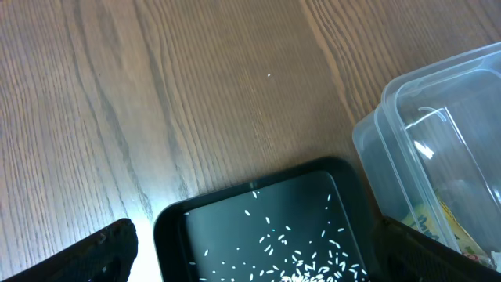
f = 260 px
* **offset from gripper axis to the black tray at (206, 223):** left by 1.8 inches, down by 4.5 inches
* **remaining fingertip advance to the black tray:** 4.9 inches
